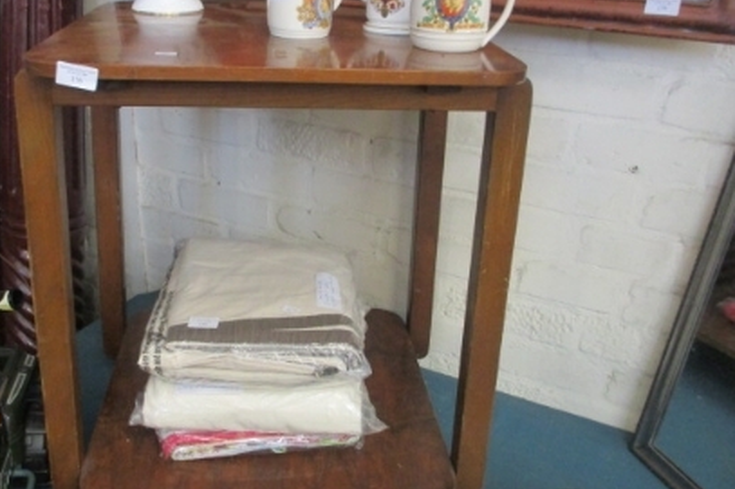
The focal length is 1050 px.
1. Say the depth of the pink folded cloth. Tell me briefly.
About 127.4 centimetres.
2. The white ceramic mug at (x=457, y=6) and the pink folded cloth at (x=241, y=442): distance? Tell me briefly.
Roughly 56.8 centimetres.
